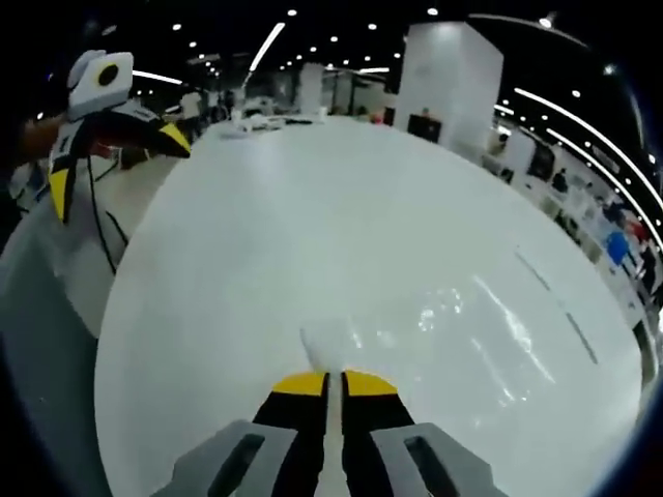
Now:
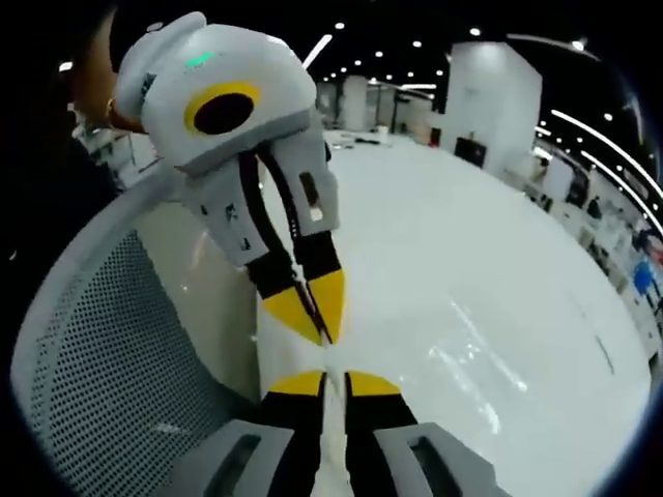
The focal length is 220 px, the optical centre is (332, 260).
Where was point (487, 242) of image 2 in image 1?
[391, 204]
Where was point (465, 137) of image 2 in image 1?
[418, 114]
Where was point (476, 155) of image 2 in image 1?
[429, 131]
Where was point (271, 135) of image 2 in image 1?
moved
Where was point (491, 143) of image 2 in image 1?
[446, 119]
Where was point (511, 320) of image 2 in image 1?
[402, 303]
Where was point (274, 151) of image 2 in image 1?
moved
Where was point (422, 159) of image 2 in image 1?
[348, 132]
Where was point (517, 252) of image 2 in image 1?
[440, 214]
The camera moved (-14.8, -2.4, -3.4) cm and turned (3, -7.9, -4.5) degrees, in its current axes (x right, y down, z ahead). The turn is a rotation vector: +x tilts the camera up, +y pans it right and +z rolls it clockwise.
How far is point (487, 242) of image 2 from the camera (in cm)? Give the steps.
Match in image 1: (391, 204)
Lens distortion: too large to triangulate
Estimated depth ≈ 32.3 cm
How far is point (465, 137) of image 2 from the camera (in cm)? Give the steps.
Match in image 1: (418, 114)
Lens distortion: too large to triangulate
Estimated depth ≈ 177.3 cm
